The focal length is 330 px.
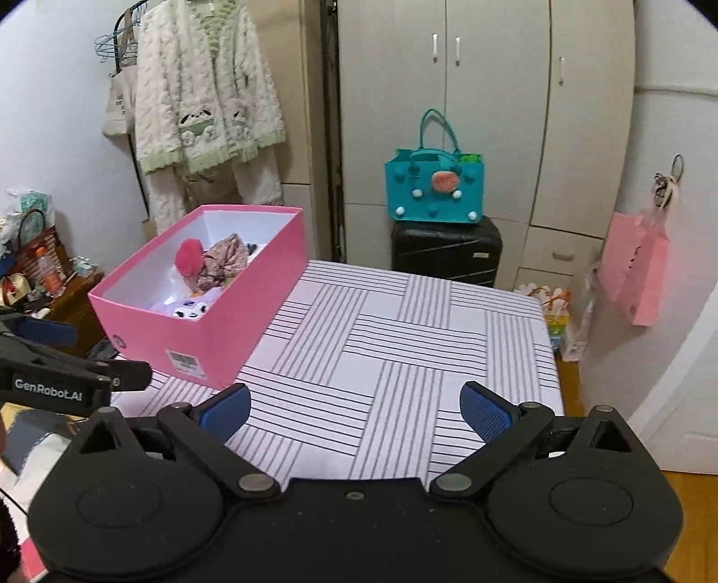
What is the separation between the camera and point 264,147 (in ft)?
3.814

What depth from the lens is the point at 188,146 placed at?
83.2 cm

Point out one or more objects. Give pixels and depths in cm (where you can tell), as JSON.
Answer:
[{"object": "pink bag", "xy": [637, 265], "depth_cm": 70.1}, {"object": "striped table", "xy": [404, 341], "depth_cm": 42.7}, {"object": "purple plush", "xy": [191, 310]}, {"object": "black suitcase", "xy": [447, 249], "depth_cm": 99.3}, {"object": "red pompom", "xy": [189, 258], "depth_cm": 43.1}, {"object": "fleecy garment", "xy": [202, 90], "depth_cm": 77.5}]

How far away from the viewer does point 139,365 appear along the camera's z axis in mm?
170

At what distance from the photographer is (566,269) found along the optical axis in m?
1.159

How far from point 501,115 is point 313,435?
1088mm

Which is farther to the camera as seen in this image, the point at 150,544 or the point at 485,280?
the point at 485,280

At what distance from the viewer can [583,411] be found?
105.2 cm

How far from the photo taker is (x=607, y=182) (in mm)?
897

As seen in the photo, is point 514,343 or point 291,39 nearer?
point 514,343

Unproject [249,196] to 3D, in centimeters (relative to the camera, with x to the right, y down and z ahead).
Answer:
(-42.9, -46.9, 127.0)

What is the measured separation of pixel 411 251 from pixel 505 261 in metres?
0.460

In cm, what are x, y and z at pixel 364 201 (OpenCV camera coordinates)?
(3.7, -40.3, 118.7)

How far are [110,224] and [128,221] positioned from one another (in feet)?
0.329

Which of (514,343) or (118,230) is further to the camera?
(118,230)

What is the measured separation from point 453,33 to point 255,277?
1.006m

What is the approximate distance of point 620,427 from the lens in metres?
0.065

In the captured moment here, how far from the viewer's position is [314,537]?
0.145 ft
